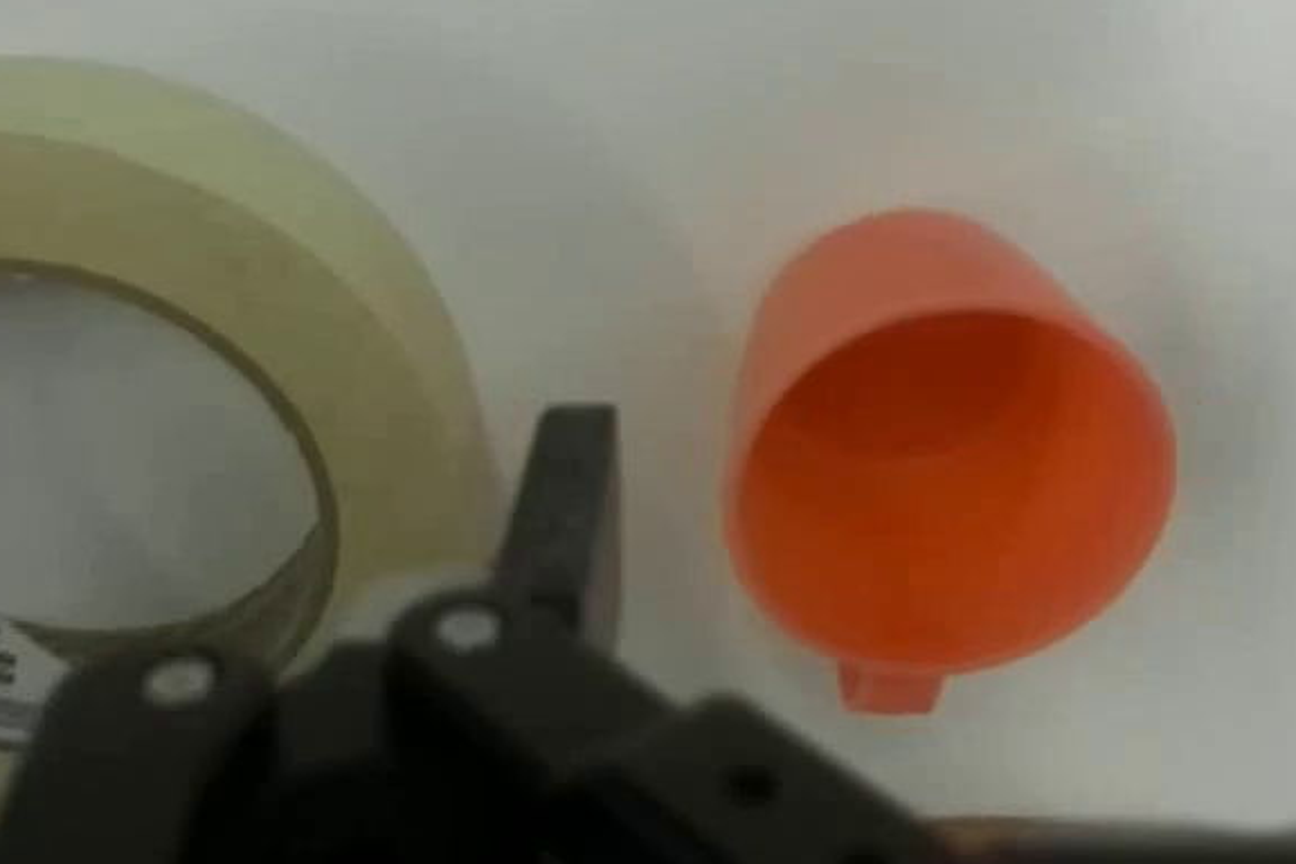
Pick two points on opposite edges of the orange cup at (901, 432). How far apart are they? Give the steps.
Real size ≈ 6.4 cm
Endpoints: (770, 286), (1077, 627)
Size in the image = √((1077 − 770)² + (627 − 286)²) = 459 px
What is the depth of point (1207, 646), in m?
0.283
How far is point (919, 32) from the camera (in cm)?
23.0
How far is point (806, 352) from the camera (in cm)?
21.5
